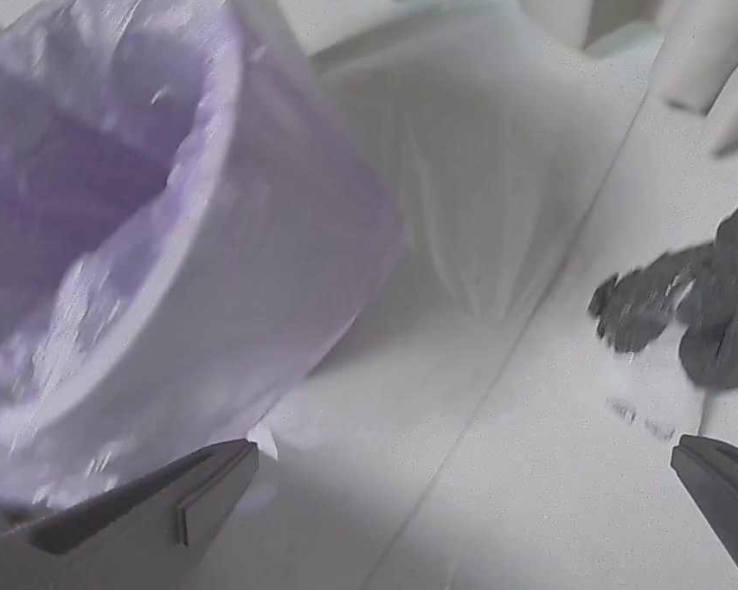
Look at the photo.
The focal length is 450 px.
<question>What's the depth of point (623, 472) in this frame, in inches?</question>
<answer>approx. 11.7 inches</answer>
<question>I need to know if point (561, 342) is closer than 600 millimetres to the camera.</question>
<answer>yes</answer>
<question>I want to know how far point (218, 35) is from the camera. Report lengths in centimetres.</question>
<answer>approx. 16.1 centimetres</answer>
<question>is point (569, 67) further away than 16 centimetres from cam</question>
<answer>yes</answer>
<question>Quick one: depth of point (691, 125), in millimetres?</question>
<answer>approx. 323 millimetres</answer>
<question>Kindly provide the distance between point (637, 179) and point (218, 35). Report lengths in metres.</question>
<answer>approx. 0.339 metres</answer>
